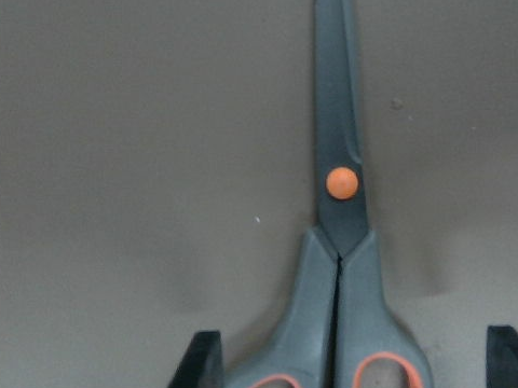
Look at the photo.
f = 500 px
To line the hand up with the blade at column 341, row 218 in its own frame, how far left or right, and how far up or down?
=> left by 0.3 cm, then up by 4.0 cm
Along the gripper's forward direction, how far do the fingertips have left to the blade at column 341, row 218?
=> 0.6 cm
